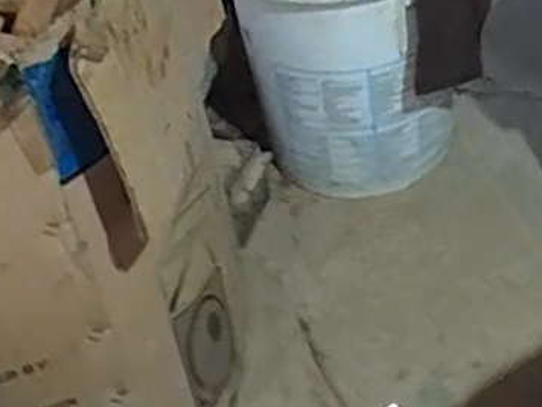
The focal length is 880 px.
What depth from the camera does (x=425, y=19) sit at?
4.386 ft

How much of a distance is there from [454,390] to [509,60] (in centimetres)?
111.9

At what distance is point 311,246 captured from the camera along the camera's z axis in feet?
5.22

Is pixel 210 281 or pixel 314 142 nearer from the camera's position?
pixel 210 281

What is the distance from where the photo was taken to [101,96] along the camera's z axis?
75.2 centimetres

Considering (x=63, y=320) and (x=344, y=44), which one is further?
(x=344, y=44)

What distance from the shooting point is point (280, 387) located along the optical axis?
1.33 meters

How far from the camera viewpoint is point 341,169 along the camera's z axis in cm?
155.1

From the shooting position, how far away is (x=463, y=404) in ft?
4.12

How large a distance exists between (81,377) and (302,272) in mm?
560

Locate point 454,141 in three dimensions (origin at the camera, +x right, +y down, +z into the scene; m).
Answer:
(0.341, -0.115, 1.607)

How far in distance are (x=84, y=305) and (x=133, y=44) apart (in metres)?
0.26

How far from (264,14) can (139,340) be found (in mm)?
635

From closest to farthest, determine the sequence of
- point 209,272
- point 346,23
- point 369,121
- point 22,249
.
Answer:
point 22,249
point 209,272
point 346,23
point 369,121

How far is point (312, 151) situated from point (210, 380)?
524mm

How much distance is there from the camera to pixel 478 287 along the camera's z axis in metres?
1.43

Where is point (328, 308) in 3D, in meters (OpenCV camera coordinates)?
(0.092, 0.164, 1.406)

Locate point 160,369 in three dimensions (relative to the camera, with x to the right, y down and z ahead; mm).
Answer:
(-115, 175, 985)

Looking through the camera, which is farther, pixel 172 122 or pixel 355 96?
pixel 355 96

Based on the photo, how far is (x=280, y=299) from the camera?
1.39 metres

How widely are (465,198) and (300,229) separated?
1.011ft

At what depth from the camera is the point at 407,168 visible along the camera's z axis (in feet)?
5.14

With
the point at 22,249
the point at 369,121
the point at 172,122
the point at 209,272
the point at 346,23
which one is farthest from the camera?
the point at 369,121
